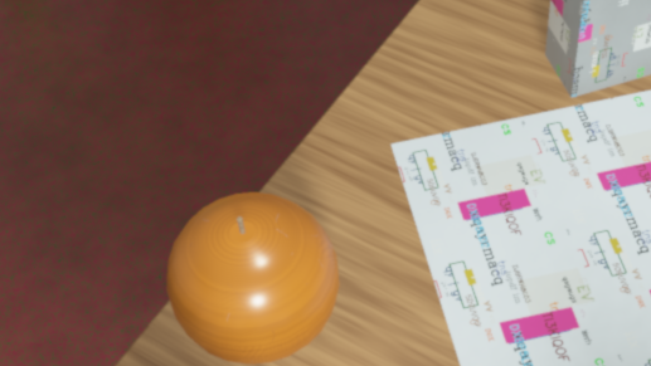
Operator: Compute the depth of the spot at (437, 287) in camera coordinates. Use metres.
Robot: 0.608 m.
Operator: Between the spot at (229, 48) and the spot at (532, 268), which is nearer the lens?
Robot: The spot at (532, 268).
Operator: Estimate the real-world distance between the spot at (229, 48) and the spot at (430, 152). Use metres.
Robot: 1.442 m.
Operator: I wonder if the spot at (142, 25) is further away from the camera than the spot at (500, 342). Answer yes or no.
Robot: Yes.
